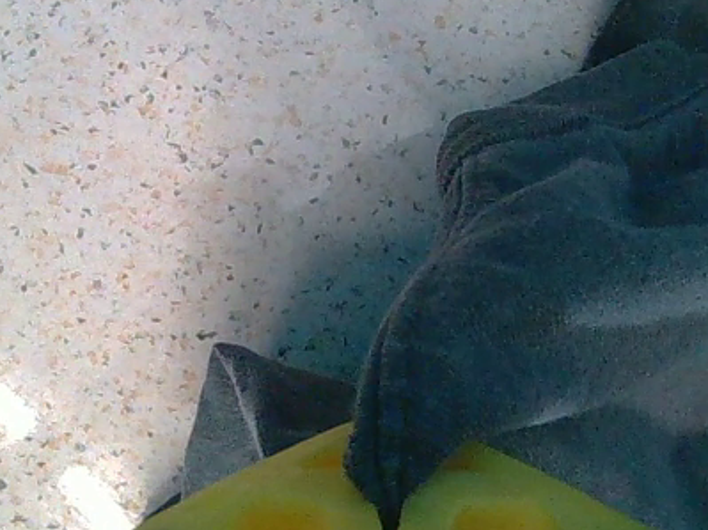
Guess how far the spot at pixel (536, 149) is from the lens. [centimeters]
approximately 19.4 centimeters
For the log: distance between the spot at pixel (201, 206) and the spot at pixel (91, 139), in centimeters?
approximately 4.0 centimeters
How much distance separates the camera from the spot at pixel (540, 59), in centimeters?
approximately 24.1 centimeters
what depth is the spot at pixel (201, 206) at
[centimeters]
approximately 22.6 centimeters
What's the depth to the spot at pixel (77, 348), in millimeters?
approximately 224 millimeters
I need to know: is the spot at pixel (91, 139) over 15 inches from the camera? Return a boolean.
false
